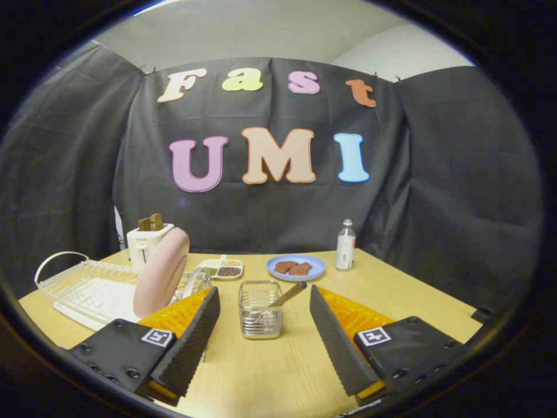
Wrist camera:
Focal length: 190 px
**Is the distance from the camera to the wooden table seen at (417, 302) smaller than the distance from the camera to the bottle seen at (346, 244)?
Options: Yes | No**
Yes

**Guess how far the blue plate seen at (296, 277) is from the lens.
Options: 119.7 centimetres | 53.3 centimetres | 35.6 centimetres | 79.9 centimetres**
53.3 centimetres

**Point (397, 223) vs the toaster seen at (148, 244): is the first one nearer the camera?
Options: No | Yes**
No

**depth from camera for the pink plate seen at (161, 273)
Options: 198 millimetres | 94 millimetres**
198 millimetres

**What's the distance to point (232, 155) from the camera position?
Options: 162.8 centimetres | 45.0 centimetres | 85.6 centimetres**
85.6 centimetres

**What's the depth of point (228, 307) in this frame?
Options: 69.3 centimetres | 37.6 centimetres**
37.6 centimetres

